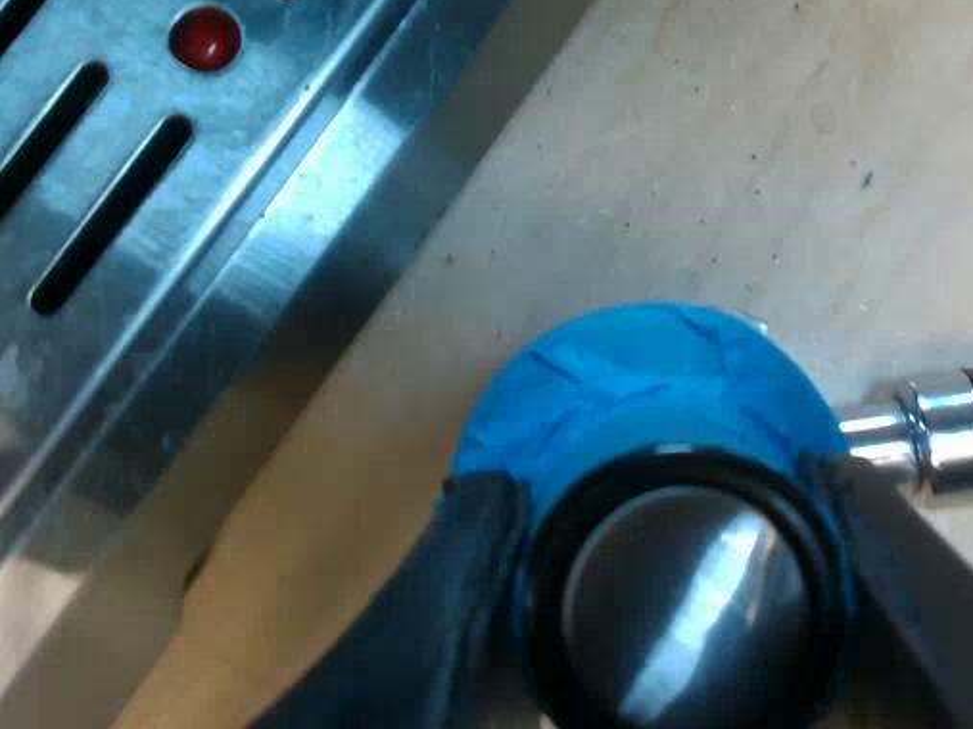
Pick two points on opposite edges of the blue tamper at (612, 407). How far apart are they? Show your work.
Actual span ≈ 4.3 cm
Opposite edges: (460, 438), (803, 370)
Span in pixels = √((803 − 460)² + (438 − 370)²) = 350 px
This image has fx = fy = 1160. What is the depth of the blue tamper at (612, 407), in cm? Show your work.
Depth = focal length × actual span / span in pixels = 1160 × 4.3 / 350 = 14.3 cm
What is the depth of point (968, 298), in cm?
24.2
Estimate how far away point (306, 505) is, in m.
0.228
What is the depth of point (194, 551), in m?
0.198
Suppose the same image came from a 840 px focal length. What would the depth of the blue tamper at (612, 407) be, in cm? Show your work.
Depth = focal length × actual span / span in pixels = 840 × 4.3 / 350 = 10.3 cm
